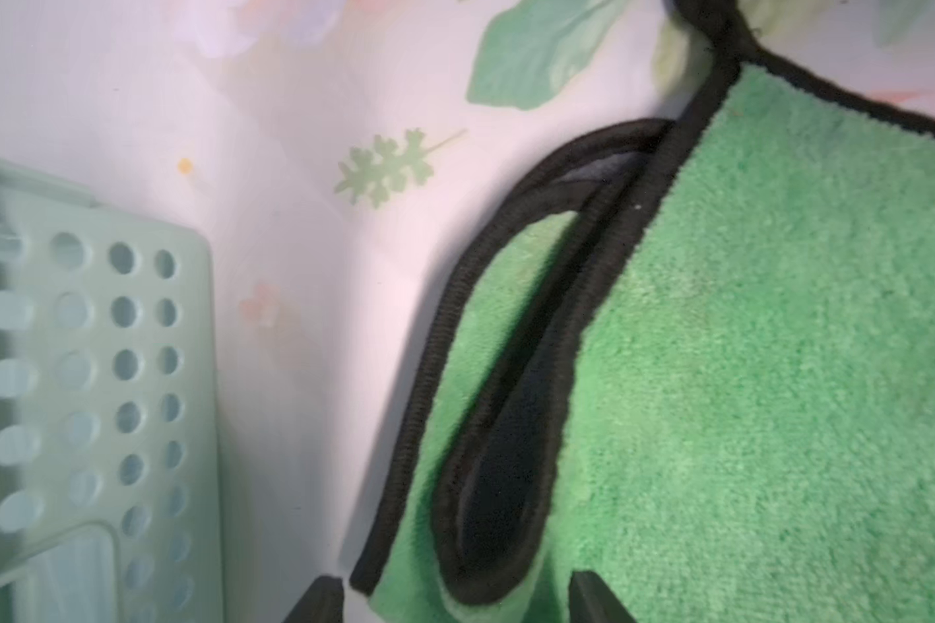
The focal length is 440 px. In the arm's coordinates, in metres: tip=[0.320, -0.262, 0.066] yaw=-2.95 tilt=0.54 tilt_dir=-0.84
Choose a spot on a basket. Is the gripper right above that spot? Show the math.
Basket: at (28, 459)
Going straight down, the gripper lands at: (492, 508)
Offset right in the picture ≈ -0.096 m
Offset up in the picture ≈ 0.022 m
Picture right, in the arm's axes = (cos(yaw), sin(yaw)) = (cos(-2.95), sin(-2.95)) = (-0.982, -0.190)
Picture up, in the arm's axes = (-sin(yaw), cos(yaw)) = (0.190, -0.982)
Move = offset right × picture right + offset up × picture up = -0.096 × (-0.982, -0.190) + 0.022 × (0.190, -0.982) = (0.098, -0.003) m
New position = tip + move = (0.320, -0.262) + (0.098, -0.003) = (0.418, -0.265) m
Length of the move = √(0.098² + (-0.003)²) = 0.098 m
Lined up (within 0.02 m)? 0.098 ≥ 0.02, so no
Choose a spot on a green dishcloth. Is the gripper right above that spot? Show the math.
Green dishcloth: at (802, 321)
Going straight down, the gripper lands at: (492, 508)
Offset right in the picture ≈ 0.076 m
Offset up in the picture ≈ 0.048 m
Picture right, in the arm's axes = (cos(yaw), sin(yaw)) = (cos(-2.95), sin(-2.95)) = (-0.982, -0.190)
Picture up, in the arm's axes = (-sin(yaw), cos(yaw)) = (0.190, -0.982)
Move = offset right × picture right + offset up × picture up = 0.076 × (-0.982, -0.190) + 0.048 × (0.190, -0.982) = (-0.066, -0.062) m
New position = tip + move = (0.320, -0.262) + (-0.066, -0.062) = (0.254, -0.324) m
Length of the move = √((-0.066)² + (-0.062)²) = 0.091 m
Lined up (within 0.02 m)? 0.091 ≥ 0.02, so no
